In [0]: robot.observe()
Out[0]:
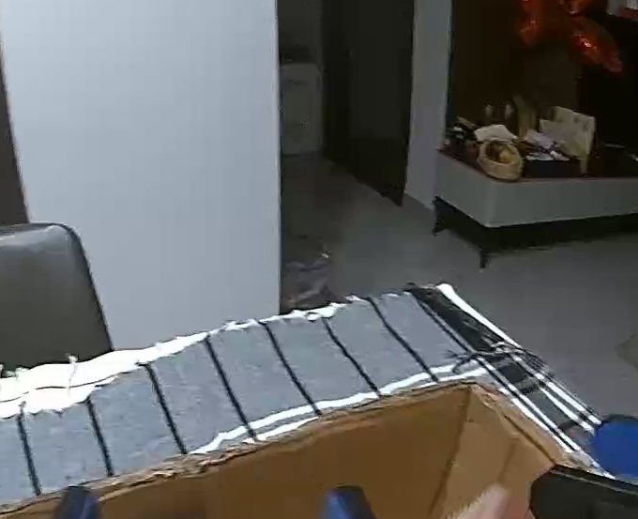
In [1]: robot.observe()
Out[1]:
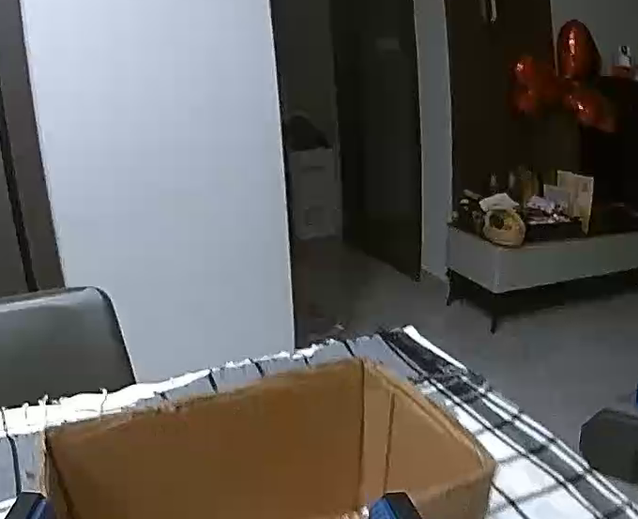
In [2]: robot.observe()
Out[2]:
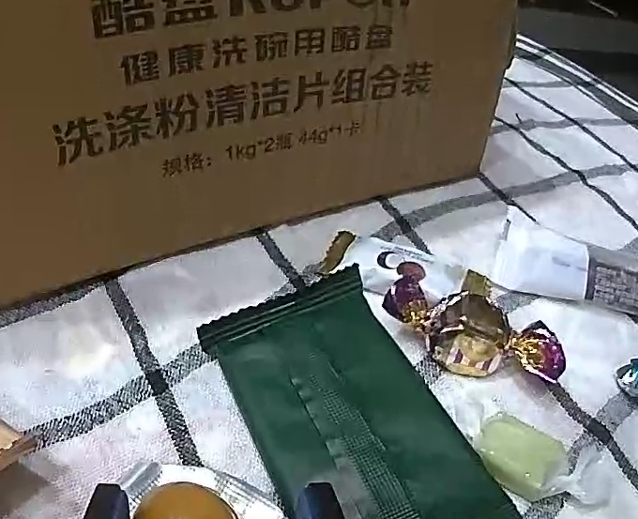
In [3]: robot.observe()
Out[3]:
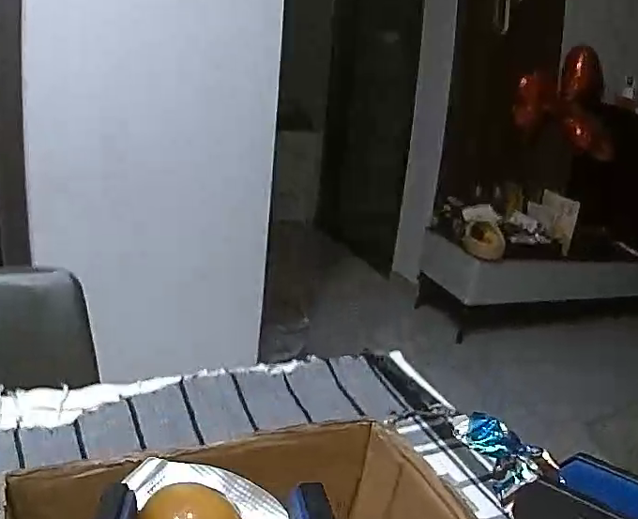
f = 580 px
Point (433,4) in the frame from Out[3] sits 2.50 m from the camera.
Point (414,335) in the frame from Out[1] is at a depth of 0.78 m.
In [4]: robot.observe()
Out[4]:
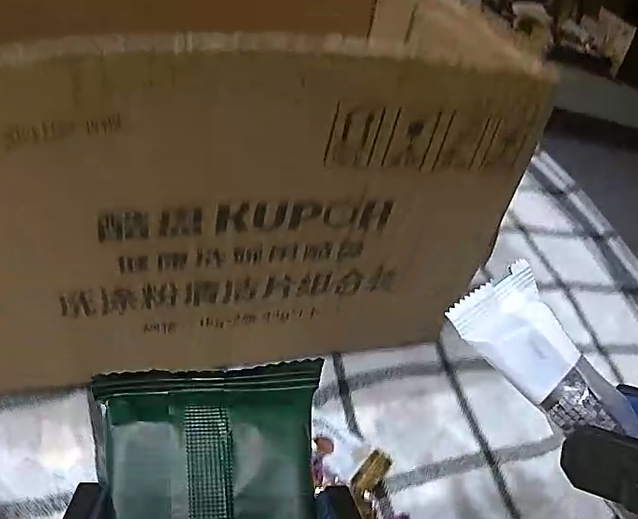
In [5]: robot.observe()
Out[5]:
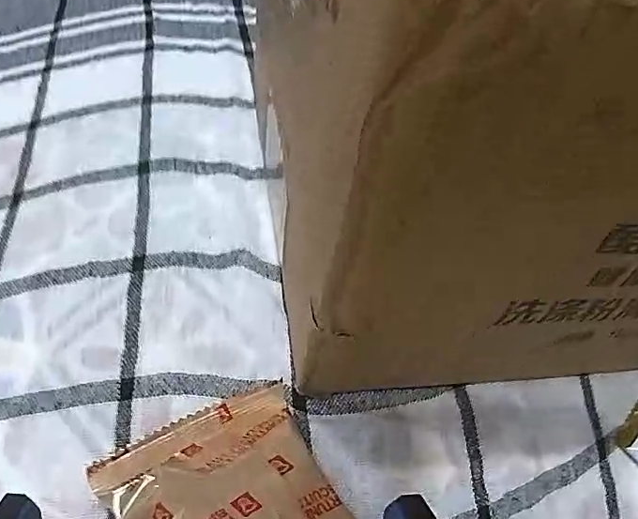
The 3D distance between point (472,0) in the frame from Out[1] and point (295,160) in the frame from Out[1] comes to 1.59 m.
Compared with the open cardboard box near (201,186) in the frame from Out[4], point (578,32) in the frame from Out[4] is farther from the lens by 2.08 m.
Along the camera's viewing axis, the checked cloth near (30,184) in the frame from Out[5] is 0.24 m out.
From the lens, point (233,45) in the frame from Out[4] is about 0.15 m away.
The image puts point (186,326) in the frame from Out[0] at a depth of 1.46 m.
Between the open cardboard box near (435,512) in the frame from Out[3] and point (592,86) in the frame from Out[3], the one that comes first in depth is the open cardboard box near (435,512) in the frame from Out[3].
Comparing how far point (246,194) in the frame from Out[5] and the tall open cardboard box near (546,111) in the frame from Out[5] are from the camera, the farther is point (246,194) in the frame from Out[5].
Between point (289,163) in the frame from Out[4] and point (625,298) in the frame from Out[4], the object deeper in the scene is point (625,298) in the frame from Out[4].
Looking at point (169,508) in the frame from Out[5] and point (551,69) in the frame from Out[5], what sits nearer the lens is point (551,69) in the frame from Out[5].
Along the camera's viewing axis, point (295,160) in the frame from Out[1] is 3.60 m out.
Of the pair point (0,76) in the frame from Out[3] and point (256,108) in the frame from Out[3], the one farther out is point (256,108) in the frame from Out[3].
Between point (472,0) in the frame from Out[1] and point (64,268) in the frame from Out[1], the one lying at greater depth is point (472,0) in the frame from Out[1].
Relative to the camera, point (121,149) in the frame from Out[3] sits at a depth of 1.26 m.
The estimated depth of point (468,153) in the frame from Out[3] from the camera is 2.59 m.
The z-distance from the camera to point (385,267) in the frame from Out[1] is 3.27 m.
